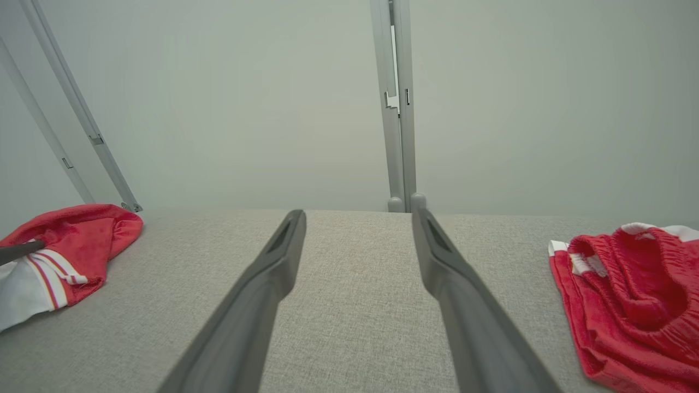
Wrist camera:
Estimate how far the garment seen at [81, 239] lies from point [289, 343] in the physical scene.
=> 37.2 cm
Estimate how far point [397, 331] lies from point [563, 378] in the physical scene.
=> 10.5 cm
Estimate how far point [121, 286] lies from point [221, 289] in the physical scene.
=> 14.1 cm
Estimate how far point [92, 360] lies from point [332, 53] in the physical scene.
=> 59.3 cm
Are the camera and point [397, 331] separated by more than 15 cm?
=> yep
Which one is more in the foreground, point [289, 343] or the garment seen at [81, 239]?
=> point [289, 343]
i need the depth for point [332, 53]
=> 56.6 cm
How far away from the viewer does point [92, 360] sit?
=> 22.1 cm
